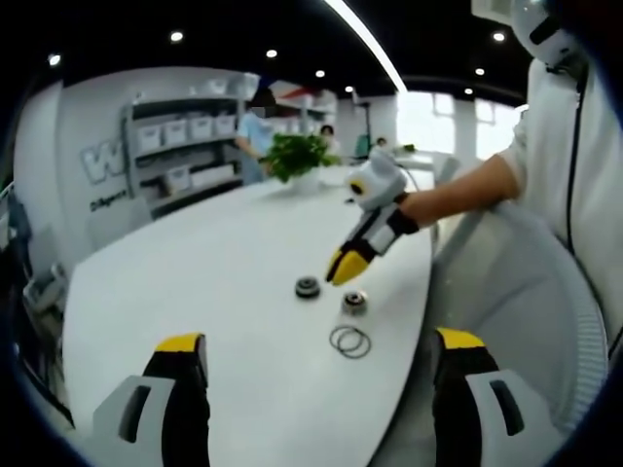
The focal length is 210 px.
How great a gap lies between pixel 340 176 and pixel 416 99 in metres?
4.518

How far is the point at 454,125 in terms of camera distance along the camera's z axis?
11.936 ft

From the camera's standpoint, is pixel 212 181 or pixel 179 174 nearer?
pixel 179 174

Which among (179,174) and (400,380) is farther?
(179,174)

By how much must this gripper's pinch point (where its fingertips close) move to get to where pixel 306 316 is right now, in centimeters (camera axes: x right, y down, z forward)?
(-1.9, 5.9, 18.2)

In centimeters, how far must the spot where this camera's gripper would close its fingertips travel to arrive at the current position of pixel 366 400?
13.8

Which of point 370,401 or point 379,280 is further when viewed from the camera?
point 379,280

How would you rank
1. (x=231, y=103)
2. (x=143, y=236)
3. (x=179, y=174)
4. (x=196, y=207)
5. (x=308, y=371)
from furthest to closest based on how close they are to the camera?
(x=231, y=103) → (x=179, y=174) → (x=196, y=207) → (x=143, y=236) → (x=308, y=371)

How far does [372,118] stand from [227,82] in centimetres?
382.9

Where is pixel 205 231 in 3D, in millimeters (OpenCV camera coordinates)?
(-383, -27, 647)

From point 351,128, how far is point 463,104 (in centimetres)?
312.0

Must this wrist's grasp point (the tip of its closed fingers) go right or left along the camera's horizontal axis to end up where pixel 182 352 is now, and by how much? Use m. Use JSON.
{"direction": "left", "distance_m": 0.069}

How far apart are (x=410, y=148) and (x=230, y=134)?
342.3 centimetres

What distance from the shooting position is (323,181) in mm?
1270

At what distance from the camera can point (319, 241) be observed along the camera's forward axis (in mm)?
519

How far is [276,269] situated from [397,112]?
17.950 feet

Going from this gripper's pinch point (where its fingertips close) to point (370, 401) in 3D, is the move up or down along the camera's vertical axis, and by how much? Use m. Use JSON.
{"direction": "down", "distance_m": 0.117}

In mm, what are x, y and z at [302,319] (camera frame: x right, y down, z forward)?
(-21, 120, 293)

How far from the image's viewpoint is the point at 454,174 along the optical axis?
817 mm

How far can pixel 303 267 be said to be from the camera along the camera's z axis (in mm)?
421

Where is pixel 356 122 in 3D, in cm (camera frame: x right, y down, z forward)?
(106.4, -308.6, 479.3)

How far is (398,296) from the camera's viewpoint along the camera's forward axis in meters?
0.320

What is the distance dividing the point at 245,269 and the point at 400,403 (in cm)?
37.4

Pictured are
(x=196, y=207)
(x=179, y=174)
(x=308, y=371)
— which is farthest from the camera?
(x=179, y=174)

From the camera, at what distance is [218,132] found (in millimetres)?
1971

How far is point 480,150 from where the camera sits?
11.439 feet

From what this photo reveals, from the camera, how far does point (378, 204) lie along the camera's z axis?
28.4 cm
